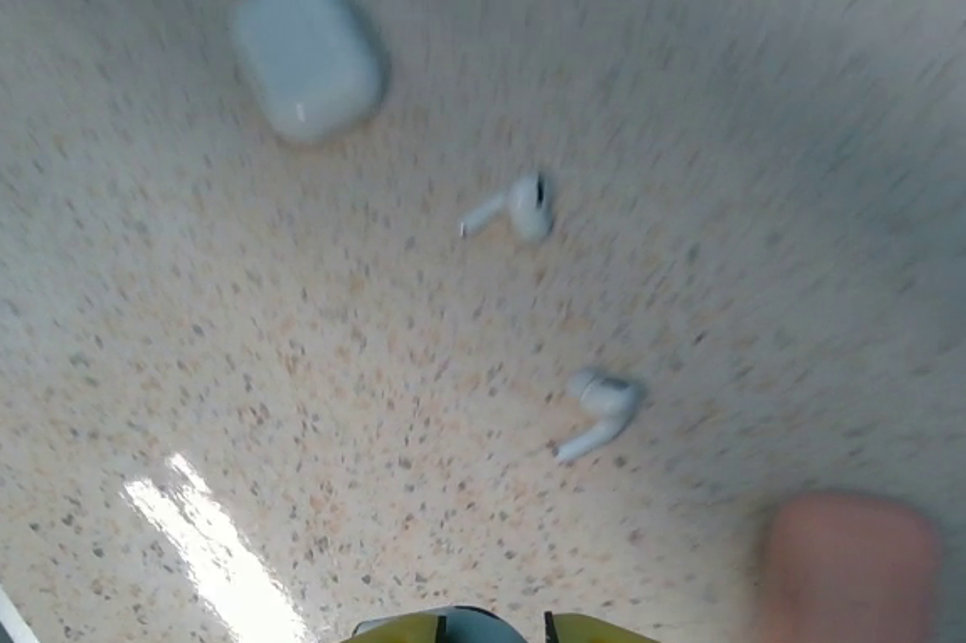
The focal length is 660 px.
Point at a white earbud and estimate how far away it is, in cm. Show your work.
Location: (527, 202)
Endpoints: (477, 207), (551, 207)
Size in the image = 551 − 477 = 74 px
Real size ≈ 2.6 cm
Distance from the camera = focal length × real size / size in the image = 660 × 2.6 / 74 = 23.2 cm
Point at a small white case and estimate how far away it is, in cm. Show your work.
Location: (307, 53)
Endpoints: (253, 86), (366, 30)
Size in the image = √((366 − 253)² + (86 − 30)²) = 126 px
Real size ≈ 4.5 cm
Distance from the camera = focal length × real size / size in the image = 660 × 4.5 / 126 = 23.6 cm
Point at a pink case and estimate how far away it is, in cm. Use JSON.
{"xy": [852, 561], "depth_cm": 18.1}
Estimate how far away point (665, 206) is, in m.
0.22
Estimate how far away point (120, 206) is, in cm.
24.7
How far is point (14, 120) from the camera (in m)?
0.26
